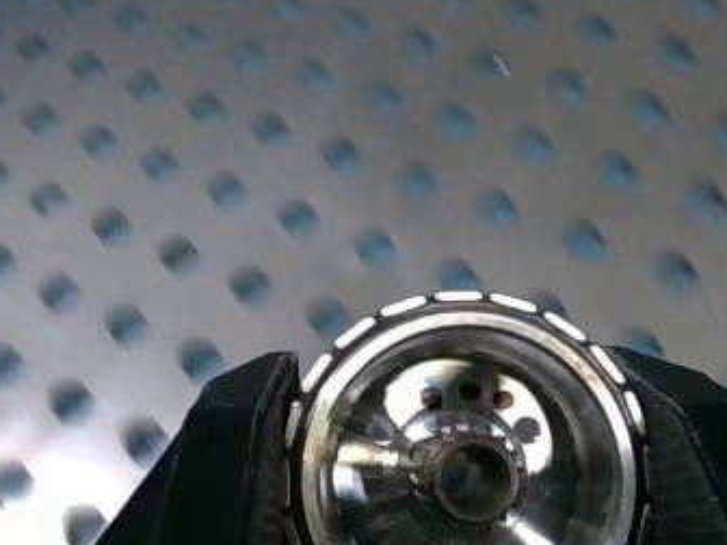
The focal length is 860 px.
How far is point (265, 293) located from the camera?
14.7 centimetres

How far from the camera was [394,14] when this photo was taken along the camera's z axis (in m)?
0.182

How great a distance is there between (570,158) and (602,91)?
0.056ft

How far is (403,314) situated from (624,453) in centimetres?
2.7

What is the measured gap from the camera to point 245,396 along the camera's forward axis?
85mm

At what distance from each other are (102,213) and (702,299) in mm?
107

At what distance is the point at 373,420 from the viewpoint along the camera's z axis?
91 millimetres

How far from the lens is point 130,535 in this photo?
6.8 centimetres

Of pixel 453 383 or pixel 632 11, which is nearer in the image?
pixel 453 383

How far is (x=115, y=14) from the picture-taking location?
0.634 feet

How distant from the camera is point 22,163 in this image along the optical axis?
0.171 m

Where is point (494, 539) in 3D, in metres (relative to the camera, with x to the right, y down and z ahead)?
(0.013, 0.027, 0.086)

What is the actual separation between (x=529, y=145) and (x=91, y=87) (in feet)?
0.302

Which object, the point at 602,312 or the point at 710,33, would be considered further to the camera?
the point at 710,33

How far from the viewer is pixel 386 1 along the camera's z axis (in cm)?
18.4

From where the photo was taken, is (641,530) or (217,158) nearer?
(641,530)

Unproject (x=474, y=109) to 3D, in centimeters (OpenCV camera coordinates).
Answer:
(2.1, -3.1, 16.4)

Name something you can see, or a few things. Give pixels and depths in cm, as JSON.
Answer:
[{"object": "metal roller", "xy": [464, 498], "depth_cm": 8.7}]
